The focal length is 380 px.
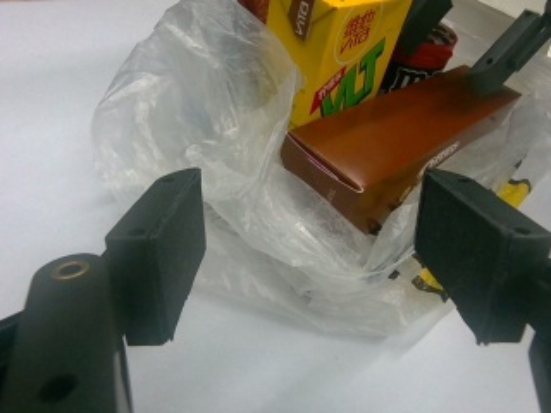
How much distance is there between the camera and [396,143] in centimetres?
18.7

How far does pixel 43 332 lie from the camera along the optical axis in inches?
2.27

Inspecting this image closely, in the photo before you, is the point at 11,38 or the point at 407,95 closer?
the point at 407,95

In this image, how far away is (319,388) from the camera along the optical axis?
152mm

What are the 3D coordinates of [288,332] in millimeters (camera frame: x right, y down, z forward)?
(6, 57, 168)

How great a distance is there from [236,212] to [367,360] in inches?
3.48

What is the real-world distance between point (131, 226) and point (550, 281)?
3.29 inches

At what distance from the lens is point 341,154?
17.4 centimetres

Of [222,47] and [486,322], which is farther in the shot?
[222,47]

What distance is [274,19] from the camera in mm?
179

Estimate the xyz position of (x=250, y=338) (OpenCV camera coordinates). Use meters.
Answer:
(-0.011, 0.057, 0.163)

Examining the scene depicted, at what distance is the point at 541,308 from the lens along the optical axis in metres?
0.070

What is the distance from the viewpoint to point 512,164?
217mm

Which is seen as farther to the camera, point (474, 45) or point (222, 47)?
point (474, 45)

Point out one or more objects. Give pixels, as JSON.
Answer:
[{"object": "clear plastic bag", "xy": [207, 112]}]

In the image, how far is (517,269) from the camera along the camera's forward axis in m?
0.072

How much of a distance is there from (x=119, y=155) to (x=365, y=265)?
13.3 centimetres

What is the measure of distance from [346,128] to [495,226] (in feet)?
0.406
